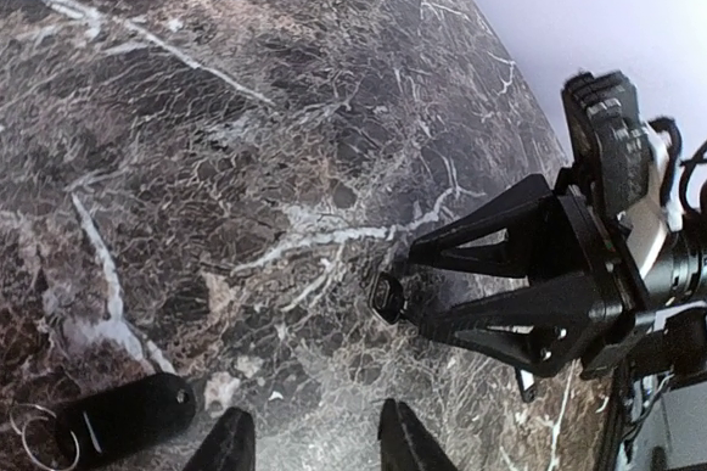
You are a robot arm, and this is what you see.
What's the approach distance from the fingertips to the small black fob? A rough figure will do.
approx. 11 millimetres
What vertical offset, in the gripper frame, lies between the small black fob and the gripper's approach axis? A rough figure will do.
18 millimetres down
Tell me the sideways offset of the small black fob relative to the end effector. A rough figure will do.
57 millimetres to the left
